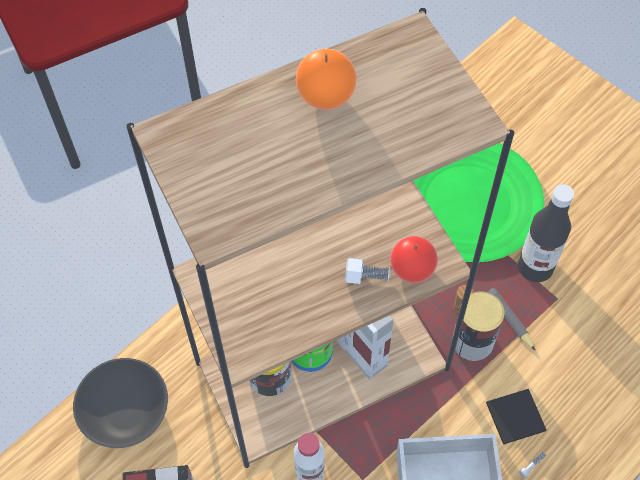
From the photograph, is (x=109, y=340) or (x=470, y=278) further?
(x=109, y=340)

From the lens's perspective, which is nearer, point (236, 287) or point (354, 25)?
point (236, 287)

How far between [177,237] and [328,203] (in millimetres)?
1792

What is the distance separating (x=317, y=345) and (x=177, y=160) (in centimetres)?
35.3

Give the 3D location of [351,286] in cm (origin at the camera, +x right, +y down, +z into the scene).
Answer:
(4.1, 6.0, 132.7)

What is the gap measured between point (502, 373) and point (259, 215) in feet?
2.412

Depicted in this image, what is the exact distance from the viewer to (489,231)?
1737 mm

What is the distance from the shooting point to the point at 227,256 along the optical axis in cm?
99.5

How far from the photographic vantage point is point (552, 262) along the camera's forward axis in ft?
5.376

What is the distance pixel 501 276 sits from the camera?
170.0cm

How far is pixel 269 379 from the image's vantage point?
4.997 ft

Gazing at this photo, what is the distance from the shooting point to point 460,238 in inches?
68.13

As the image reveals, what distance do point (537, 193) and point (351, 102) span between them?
760mm

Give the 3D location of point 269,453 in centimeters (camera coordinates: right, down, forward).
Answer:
(-7.6, 32.2, 155.2)

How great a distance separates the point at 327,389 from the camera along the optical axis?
5.229ft

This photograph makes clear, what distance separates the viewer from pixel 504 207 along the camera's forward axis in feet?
5.775

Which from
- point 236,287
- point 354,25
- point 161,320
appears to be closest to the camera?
point 236,287
